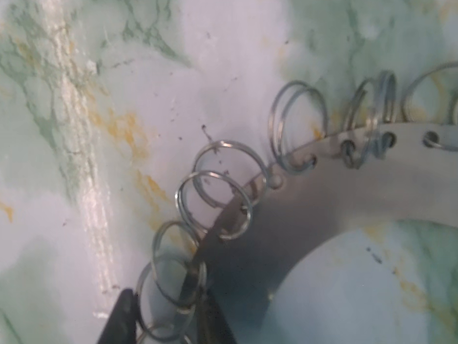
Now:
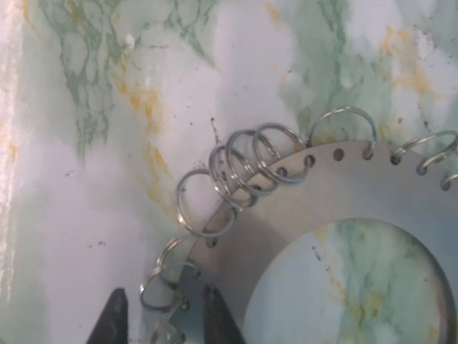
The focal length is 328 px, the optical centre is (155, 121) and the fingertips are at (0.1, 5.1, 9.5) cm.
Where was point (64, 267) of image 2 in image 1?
[84, 316]
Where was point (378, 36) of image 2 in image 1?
out of view
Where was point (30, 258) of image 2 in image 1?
[50, 313]
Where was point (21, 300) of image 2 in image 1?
out of view
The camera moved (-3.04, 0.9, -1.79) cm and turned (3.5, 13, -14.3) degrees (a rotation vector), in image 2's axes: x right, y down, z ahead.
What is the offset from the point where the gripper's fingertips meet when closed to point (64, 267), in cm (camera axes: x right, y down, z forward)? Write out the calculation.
Match in image 1: (84, 316)
Lens distortion: small
With the camera's turn undone = (84, 316) rotated by (-3.5, -13, 14.3) degrees = (-61, 328)
Shift in x = -61 - 64 = -125 px
Pixels from centre = -61 - 155 = -216 px
Depth = (focal length * move right - pixels from centre * move ahead) / shift = (328 * (-3.04) - (-216) * (-1.79)) / (-125) = (-997.12 - 386.64) / (-125) = -1383.76 / (-125) = 11.1 cm
Right of the camera: about -3.1 cm
Down from the camera: about 4.6 cm
From the fingertips = (right, down, depth) - fingertips = (-3.1, 4.6, 11.1) - (0.1, 5.1, 9.5) = (-3.2, -0.5, 1.6) cm
Would closing now pinch that exact spot? no
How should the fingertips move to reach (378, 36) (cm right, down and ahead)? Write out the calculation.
Match in image 1: out of view, so can't triangulate
Depth: about 12.7 cm
Right of the camera: about 8.6 cm
Down from the camera: about -3.0 cm
From the fingertips = (right, down, depth) - fingertips = (8.6, -3.0, 12.7) - (0.1, 5.1, 9.5) = (8.5, -8.1, 3.2) cm
Would closing now pinch that exact spot? no
